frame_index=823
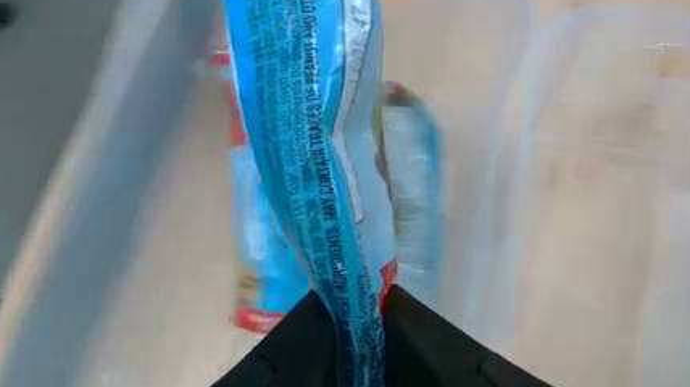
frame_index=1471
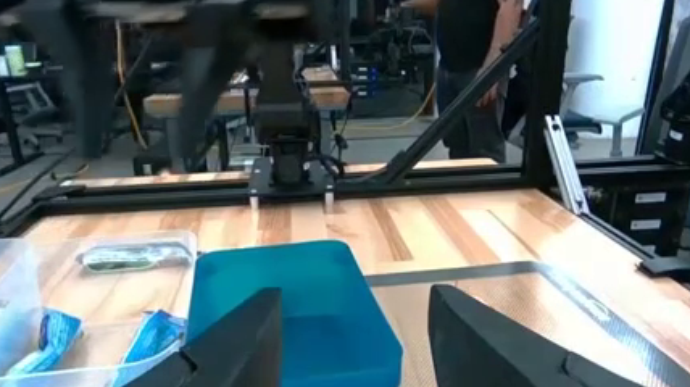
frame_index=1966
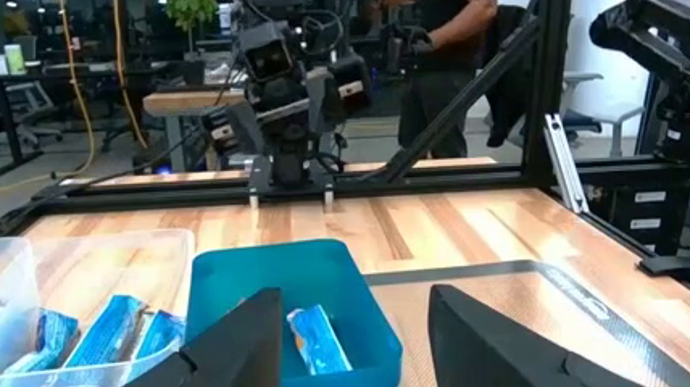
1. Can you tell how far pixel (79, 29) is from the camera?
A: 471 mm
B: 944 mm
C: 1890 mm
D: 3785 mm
D
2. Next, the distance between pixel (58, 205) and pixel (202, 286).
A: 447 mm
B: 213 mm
A
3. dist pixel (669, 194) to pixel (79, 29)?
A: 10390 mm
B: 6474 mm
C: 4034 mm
C
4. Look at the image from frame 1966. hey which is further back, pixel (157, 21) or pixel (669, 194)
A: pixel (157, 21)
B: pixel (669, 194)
A
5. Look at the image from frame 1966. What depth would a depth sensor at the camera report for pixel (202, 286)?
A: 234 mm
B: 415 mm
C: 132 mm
B
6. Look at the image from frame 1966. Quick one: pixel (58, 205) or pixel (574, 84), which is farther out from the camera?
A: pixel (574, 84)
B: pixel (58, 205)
A
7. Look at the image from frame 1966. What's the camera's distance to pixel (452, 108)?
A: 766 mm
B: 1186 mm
A
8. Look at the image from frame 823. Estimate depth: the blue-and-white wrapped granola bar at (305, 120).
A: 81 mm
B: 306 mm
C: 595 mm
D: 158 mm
A
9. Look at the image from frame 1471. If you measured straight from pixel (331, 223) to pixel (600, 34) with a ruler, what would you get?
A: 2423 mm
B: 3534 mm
B
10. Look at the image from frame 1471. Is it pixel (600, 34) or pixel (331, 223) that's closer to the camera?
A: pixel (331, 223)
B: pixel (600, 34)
A
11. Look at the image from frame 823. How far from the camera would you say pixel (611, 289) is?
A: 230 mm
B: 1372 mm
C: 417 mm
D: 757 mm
A
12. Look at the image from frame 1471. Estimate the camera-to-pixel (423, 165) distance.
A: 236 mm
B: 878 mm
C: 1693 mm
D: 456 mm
B
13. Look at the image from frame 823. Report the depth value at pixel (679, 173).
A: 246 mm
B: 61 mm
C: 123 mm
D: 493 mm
A
